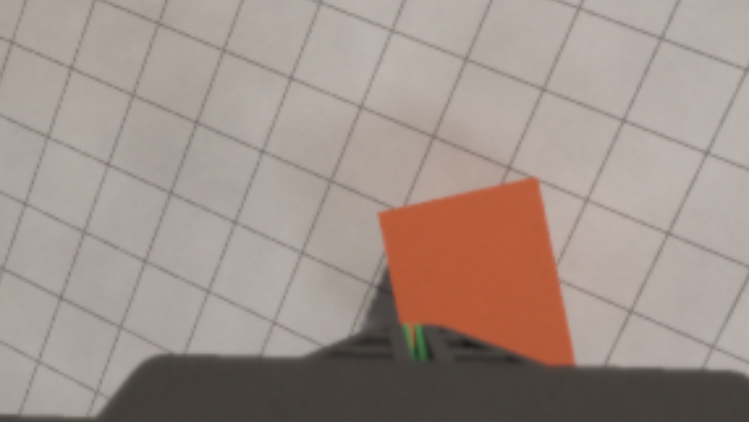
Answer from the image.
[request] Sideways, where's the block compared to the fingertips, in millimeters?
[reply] 21 to the right
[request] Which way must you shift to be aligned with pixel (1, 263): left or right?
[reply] left
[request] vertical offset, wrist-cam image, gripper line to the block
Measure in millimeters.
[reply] 4 up
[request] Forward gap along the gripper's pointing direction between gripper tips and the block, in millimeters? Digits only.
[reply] 51
